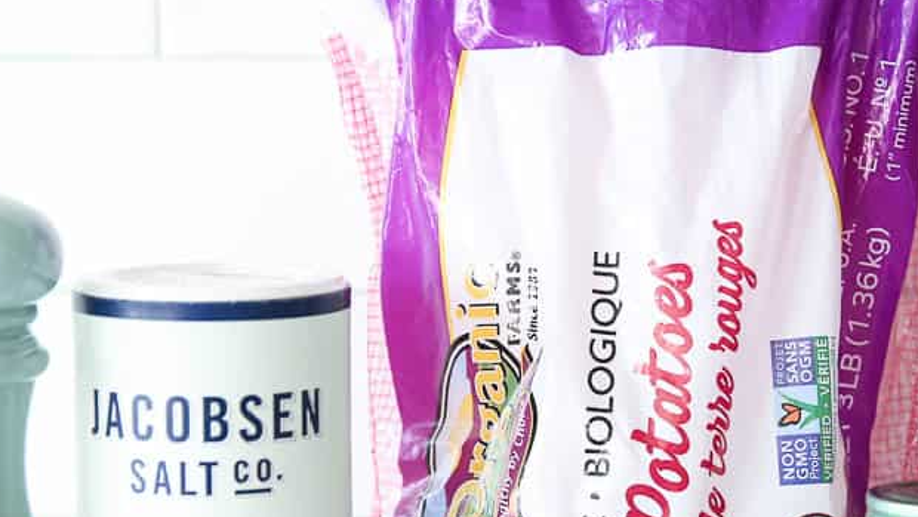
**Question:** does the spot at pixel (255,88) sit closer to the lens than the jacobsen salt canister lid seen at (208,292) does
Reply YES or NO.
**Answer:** NO

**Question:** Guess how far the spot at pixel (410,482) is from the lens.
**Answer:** The depth is 90.1 cm.

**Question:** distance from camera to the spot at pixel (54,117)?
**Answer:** Its depth is about 95.4 cm.

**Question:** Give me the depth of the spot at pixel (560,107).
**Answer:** About 86.6 cm.

